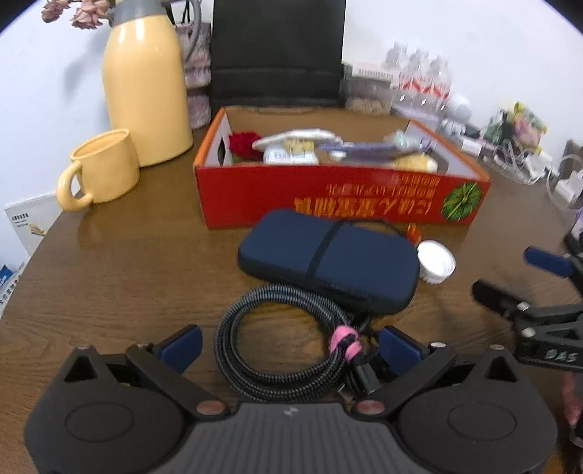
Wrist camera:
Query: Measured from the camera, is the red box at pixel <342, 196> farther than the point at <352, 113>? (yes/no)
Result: no
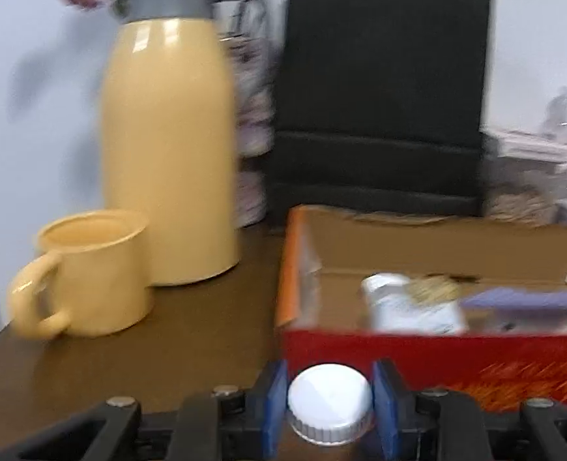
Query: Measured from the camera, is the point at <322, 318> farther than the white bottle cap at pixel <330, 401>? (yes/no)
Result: yes
